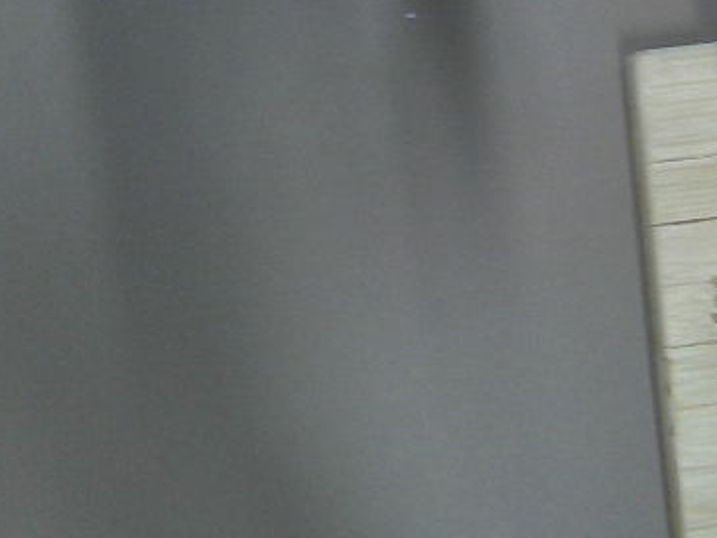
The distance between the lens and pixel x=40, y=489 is 0.345 m.
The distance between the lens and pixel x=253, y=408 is 0.341 m.
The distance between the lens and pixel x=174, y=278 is 0.339 m.
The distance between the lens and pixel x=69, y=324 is 0.341 m.
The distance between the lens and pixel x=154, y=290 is 0.339 m.
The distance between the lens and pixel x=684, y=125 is 0.315 m.
